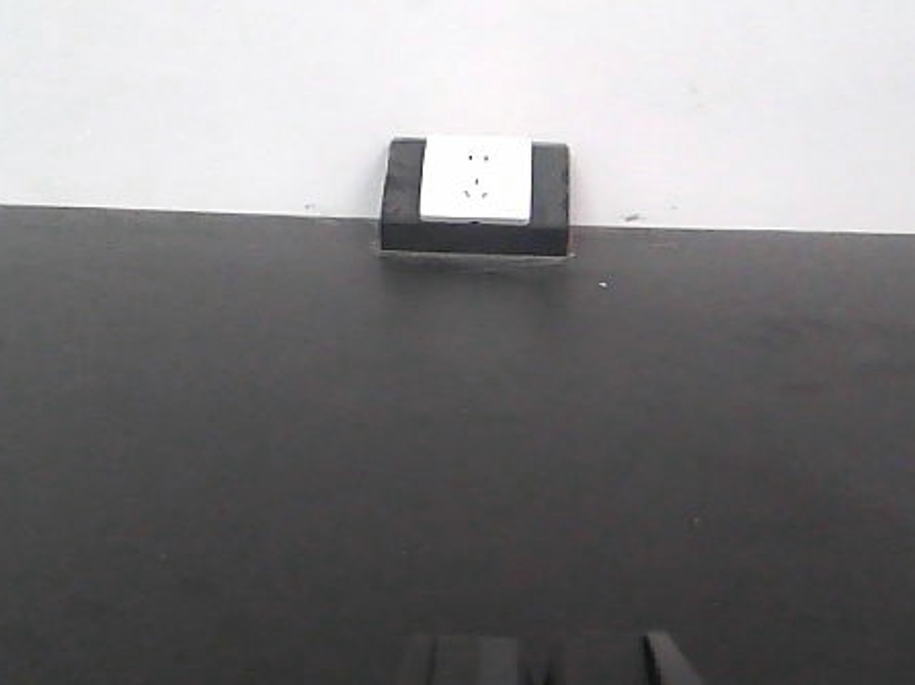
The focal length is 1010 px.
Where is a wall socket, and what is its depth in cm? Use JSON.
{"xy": [476, 179], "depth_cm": 79.4}
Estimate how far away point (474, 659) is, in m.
0.106
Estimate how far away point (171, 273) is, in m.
0.725
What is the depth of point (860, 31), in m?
0.791
